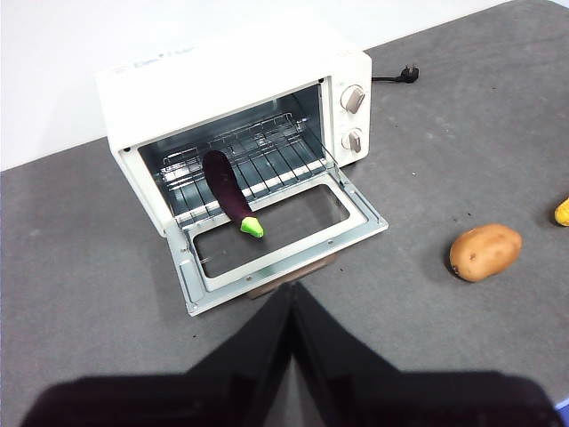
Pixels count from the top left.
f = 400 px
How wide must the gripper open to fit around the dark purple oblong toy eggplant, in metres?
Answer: My estimate is 0.033m.
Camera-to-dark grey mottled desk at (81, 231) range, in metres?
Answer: It's 0.682m away.
